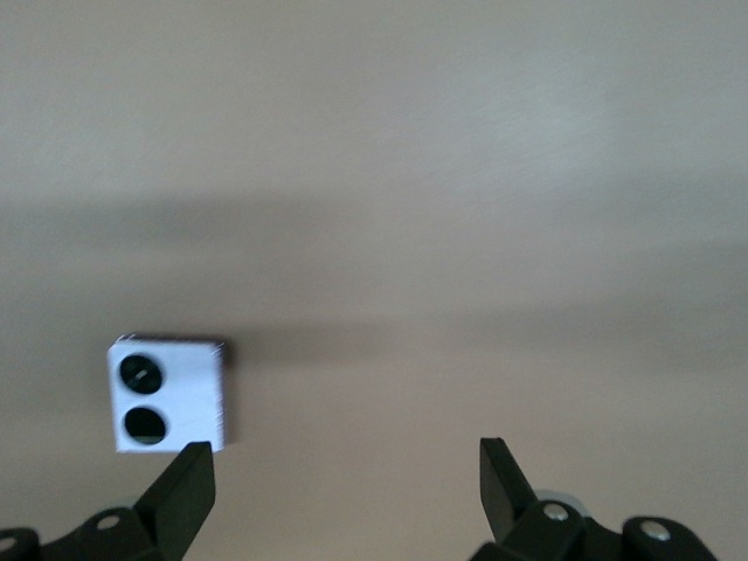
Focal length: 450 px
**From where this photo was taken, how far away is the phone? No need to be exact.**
317 millimetres

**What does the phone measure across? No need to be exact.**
78 millimetres

